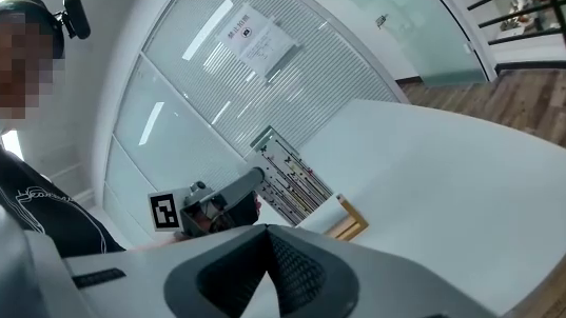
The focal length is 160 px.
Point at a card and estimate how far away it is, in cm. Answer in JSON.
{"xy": [291, 175], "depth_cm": 24.7}
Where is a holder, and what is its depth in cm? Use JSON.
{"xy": [351, 219], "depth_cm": 23.3}
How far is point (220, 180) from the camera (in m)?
1.32
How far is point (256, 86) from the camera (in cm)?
103.3
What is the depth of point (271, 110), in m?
1.06
